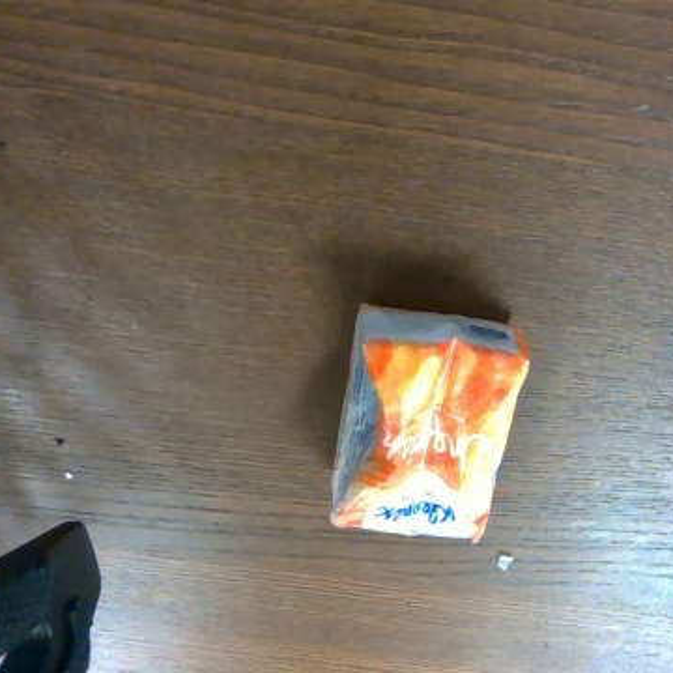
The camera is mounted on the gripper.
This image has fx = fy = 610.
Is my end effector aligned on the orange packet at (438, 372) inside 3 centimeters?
yes
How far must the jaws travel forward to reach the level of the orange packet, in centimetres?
8.2 centimeters
